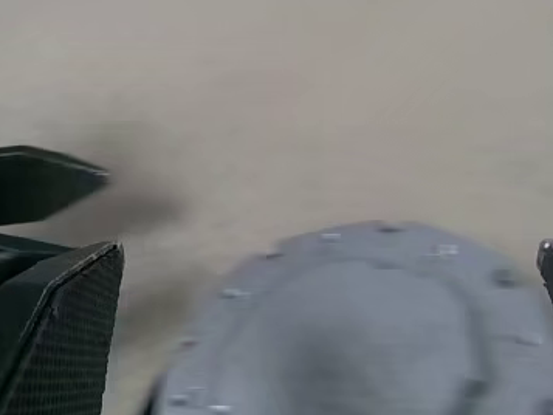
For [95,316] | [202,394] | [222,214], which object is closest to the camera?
[95,316]

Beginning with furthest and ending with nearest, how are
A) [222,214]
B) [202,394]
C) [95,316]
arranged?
[222,214] > [202,394] > [95,316]

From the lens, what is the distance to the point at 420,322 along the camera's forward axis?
0.12 metres

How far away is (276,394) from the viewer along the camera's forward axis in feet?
0.41

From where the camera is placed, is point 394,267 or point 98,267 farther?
point 394,267

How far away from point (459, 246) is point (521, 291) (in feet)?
0.06

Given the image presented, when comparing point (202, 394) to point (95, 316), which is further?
point (202, 394)

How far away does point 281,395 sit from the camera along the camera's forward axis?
0.12m

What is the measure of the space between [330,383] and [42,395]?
0.07m

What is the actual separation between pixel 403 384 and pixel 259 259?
5.3 cm

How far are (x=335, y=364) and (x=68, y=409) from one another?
6.2 cm

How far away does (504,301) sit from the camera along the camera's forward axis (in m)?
0.12

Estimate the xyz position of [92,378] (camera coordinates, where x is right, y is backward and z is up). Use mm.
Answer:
(-26, -85, -24)

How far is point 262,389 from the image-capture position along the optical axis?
12.6 cm

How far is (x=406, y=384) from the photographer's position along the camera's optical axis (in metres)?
0.12

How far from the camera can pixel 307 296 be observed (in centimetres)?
13.8

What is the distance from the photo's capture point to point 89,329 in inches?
3.34

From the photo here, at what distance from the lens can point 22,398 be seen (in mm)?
63

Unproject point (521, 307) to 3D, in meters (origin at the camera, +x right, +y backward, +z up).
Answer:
(0.048, -0.123, -0.020)

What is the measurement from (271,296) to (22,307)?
0.252ft

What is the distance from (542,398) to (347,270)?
1.87 inches

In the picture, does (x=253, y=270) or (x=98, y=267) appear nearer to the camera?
(x=98, y=267)

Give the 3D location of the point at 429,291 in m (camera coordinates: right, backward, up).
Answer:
(0.032, -0.129, -0.018)
